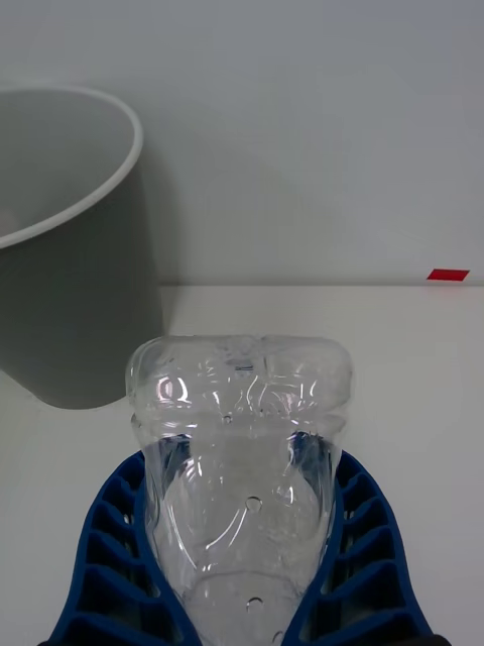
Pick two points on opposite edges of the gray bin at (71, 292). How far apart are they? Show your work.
Actual size ~ 28.3 cm
Edges: (81, 89), (81, 409)
Size in pixels = 409 - 89 = 320 px
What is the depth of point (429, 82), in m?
0.308
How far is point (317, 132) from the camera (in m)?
0.344
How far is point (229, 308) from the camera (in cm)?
47.1
